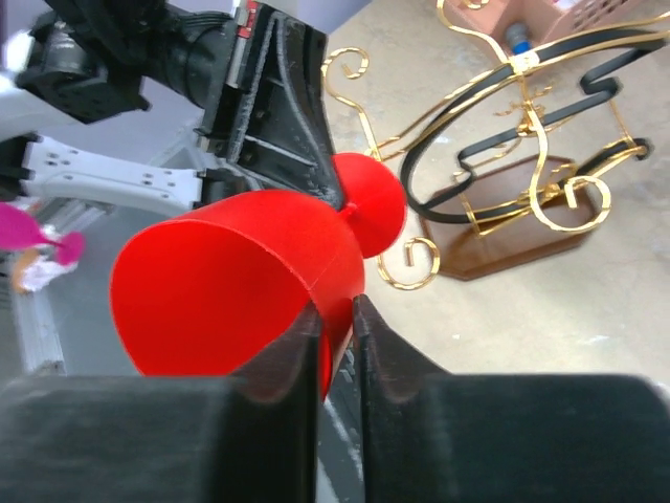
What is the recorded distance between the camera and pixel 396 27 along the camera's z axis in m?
0.71

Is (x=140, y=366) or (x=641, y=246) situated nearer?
(x=140, y=366)

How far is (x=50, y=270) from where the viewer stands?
840 millimetres

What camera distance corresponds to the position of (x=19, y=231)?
0.73 m

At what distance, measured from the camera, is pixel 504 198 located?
554mm

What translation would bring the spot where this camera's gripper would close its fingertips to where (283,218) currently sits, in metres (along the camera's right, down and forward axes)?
(-0.019, -0.029, -0.010)

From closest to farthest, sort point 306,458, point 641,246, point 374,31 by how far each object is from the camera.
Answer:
point 306,458, point 641,246, point 374,31

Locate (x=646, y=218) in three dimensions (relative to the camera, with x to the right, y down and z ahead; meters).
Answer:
(0.375, -0.048, 0.500)

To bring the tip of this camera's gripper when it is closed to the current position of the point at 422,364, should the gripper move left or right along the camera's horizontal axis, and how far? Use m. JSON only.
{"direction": "right", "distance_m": 0.018}

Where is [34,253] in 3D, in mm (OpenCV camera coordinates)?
(-656, -9, 865)

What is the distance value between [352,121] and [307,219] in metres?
0.59

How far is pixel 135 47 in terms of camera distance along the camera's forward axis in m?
0.28

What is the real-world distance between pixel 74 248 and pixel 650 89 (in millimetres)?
1027

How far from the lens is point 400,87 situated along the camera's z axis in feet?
2.23

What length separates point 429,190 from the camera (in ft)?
2.01

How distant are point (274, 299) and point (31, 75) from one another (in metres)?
0.28

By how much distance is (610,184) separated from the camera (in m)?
0.52

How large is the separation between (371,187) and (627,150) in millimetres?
351

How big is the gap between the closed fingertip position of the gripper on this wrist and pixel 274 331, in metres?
0.06

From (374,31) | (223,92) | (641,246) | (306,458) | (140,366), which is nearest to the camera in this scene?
(306,458)

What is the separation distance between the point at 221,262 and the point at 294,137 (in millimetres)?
124

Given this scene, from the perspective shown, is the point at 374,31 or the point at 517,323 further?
the point at 374,31

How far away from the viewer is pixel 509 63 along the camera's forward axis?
11.89 inches

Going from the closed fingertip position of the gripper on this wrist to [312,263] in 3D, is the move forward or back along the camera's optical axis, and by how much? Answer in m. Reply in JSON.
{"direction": "back", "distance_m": 0.020}

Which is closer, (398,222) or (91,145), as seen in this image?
(398,222)

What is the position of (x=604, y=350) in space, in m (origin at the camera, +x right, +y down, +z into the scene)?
(0.310, 0.110, 0.480)

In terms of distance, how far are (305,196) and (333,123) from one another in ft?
1.90
